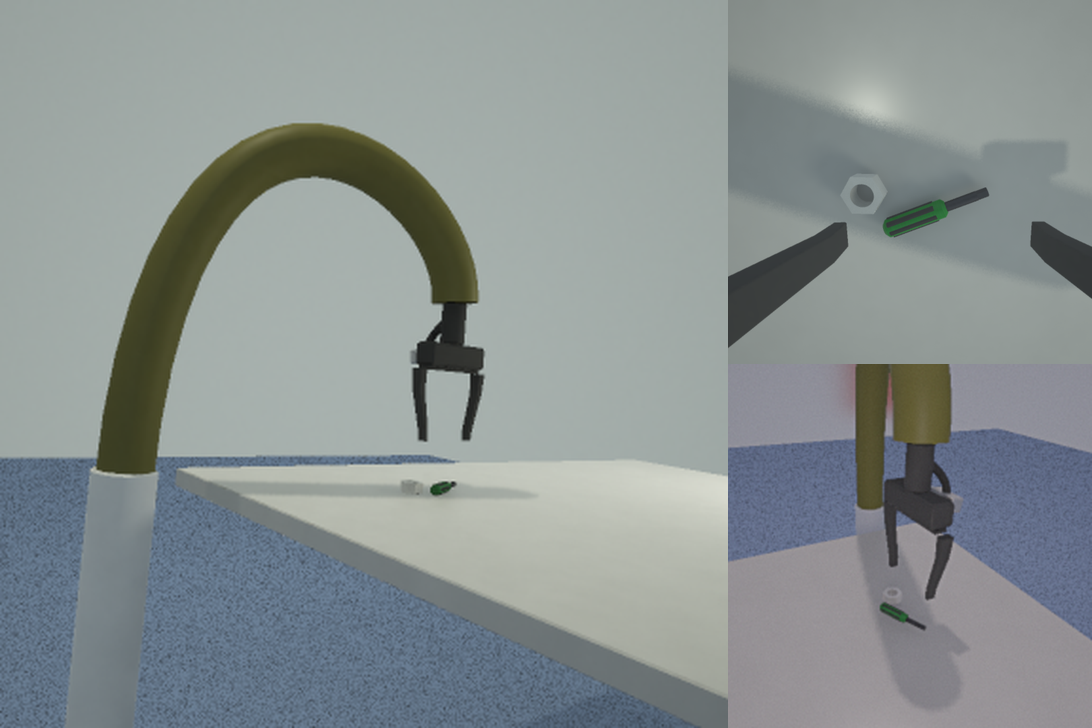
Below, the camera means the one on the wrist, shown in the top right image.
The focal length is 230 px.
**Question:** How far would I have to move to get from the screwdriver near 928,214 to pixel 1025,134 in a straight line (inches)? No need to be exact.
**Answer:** It's about 4 inches.

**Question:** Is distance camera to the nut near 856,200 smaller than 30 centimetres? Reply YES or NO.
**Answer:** YES.

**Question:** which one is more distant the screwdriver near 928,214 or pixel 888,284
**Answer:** Pixel 888,284 lies farther out.

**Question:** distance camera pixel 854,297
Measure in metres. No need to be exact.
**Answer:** The camera is 0.24 metres from pixel 854,297.

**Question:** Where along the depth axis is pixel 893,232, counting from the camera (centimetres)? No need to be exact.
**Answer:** Its depth is about 20 centimetres.

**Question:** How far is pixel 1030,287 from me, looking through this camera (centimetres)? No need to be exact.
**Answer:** The depth is 22 centimetres.

